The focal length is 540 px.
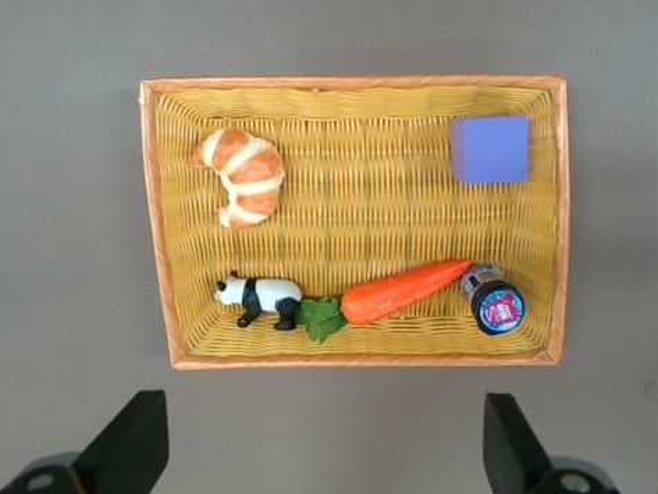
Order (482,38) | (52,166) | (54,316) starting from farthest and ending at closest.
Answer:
(54,316) > (52,166) > (482,38)

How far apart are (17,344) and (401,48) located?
0.535 metres

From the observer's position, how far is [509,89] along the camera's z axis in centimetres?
49.0

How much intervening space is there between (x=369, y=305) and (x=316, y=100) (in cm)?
21.2

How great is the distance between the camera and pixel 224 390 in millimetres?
632

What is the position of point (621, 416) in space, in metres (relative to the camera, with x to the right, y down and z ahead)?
(0.343, 0.199, 0.620)

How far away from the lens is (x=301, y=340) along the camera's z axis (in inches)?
22.36

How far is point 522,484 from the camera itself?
0.114 meters

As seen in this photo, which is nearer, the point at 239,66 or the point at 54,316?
the point at 239,66

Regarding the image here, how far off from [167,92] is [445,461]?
51.0 cm

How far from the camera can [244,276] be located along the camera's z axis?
0.595 metres

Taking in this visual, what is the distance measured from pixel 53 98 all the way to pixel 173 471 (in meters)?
0.441

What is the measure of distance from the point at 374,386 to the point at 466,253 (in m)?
0.185

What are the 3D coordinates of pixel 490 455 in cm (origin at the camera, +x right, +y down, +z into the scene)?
(4.3, 5.5, 14.3)

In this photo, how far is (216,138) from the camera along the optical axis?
527 mm

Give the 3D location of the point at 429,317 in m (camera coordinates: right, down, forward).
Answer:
(0.110, 0.077, 0.590)

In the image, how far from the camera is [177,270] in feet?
1.810

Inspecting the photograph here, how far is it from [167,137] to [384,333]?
0.298 metres

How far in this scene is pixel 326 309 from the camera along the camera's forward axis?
564mm

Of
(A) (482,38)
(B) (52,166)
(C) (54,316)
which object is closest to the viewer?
(A) (482,38)

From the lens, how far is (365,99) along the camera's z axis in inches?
20.16

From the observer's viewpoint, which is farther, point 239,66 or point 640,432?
point 640,432
